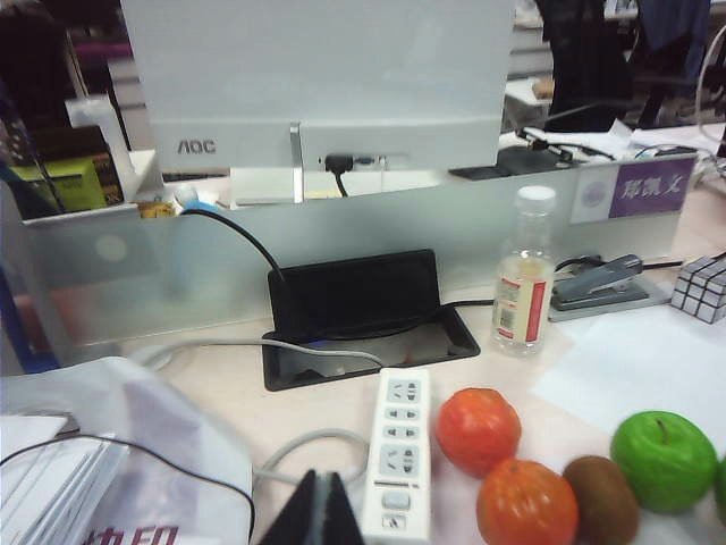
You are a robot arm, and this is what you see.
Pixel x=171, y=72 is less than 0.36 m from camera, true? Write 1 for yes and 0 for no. 0
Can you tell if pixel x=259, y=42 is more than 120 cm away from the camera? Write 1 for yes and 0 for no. 0
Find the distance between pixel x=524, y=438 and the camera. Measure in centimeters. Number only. 51.7
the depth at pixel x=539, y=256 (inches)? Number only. 22.3
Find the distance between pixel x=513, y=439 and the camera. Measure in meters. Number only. 0.452
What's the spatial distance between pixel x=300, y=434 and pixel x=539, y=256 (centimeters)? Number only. 31.9
